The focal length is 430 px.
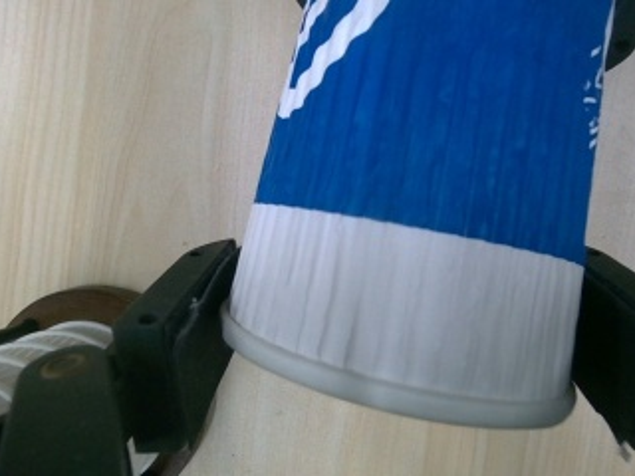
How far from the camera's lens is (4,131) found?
0.222 metres

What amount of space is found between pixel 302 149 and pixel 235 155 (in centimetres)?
14.8

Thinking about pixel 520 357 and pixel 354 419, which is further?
pixel 354 419

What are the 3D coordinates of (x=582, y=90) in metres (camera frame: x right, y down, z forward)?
(0.036, -0.020, 0.056)

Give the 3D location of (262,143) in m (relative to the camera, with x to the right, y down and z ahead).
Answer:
(-0.025, -0.044, 0.203)

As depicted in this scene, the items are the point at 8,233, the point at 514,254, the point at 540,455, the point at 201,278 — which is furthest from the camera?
the point at 8,233

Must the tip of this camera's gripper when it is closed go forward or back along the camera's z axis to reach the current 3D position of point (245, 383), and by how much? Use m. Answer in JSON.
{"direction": "forward", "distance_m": 0.098}

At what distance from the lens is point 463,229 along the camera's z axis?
2.26 inches

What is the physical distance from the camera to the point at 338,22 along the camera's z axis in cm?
6.0

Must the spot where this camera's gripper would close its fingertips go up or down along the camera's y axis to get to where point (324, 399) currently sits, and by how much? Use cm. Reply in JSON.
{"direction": "down", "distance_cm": 6.9}

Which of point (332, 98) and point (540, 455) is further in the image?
point (540, 455)

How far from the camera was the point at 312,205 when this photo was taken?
6.3 centimetres

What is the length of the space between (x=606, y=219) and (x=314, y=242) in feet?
0.573

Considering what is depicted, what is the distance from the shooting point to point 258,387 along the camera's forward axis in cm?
20.9

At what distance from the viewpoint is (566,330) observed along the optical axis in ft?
0.211

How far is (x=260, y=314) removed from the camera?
0.068 m

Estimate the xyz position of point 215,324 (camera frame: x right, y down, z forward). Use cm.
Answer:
(-1.9, 1.6, 8.2)

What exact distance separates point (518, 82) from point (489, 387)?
42 millimetres

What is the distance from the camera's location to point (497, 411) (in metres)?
0.059

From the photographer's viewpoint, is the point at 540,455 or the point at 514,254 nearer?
the point at 514,254

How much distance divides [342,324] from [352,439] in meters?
0.167

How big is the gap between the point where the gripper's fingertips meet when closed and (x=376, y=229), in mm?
55

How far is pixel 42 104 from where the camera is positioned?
0.716ft

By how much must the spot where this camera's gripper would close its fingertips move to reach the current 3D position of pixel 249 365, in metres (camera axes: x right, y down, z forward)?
(-0.050, 0.054, 0.097)

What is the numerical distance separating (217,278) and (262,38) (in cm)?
15.6

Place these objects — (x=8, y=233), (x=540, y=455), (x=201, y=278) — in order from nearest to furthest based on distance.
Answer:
1. (x=201, y=278)
2. (x=540, y=455)
3. (x=8, y=233)
